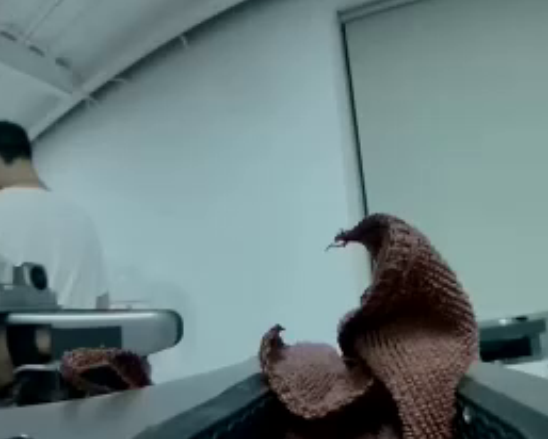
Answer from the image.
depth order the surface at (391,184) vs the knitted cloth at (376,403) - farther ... surface at (391,184)
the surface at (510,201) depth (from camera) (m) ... 0.98
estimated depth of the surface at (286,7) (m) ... 1.54
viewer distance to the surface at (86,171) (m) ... 2.31
